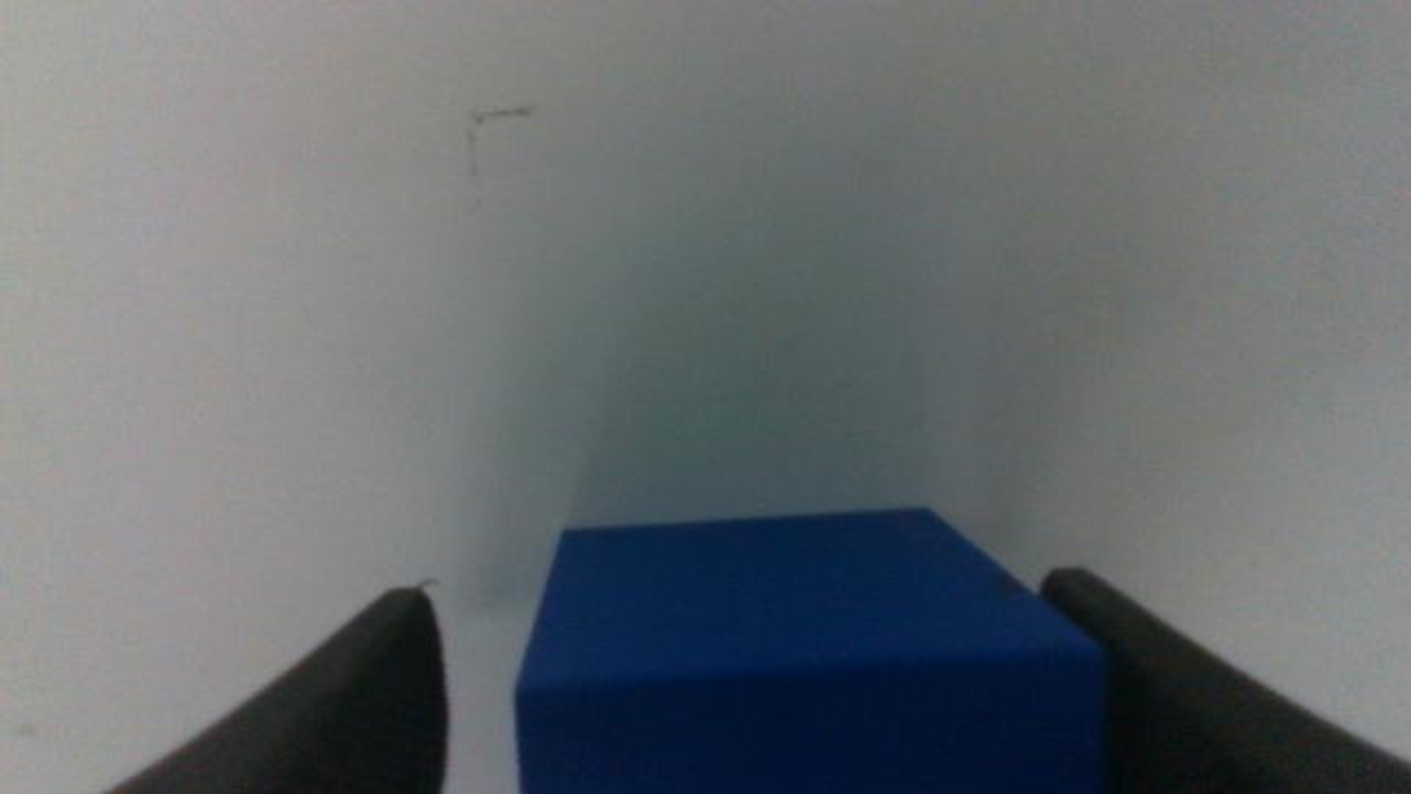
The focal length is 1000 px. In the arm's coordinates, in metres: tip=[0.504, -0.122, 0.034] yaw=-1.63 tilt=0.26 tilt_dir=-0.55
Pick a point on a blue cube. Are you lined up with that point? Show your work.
Blue cube: at (805, 649)
Spot straight below the gripper: (737, 657)
Offset right in the image ~ 0.004 m
Offset up in the image ~ 0.008 m
Image right, in the arm's axes = (cos(yaw), sin(yaw)) = (cos(-1.63), sin(-1.63)) = (-0.059, -0.998)
Image up, in the arm's axes = (-sin(yaw), cos(yaw)) = (0.998, -0.059)
Move = offset right * image right + offset up * image up = 0.004 * (-0.059, -0.998) + 0.008 * (0.998, -0.059) = (0.008, -0.004) m
Goal = tip + move = (0.504, -0.122) + (0.008, -0.004) = (0.512, -0.126) m
Length of the move = sqrt(0.008**2 + (-0.004)**2) = 0.009 m
Lined up (within 0.02 m)? 0.009 < 0.02, so yes
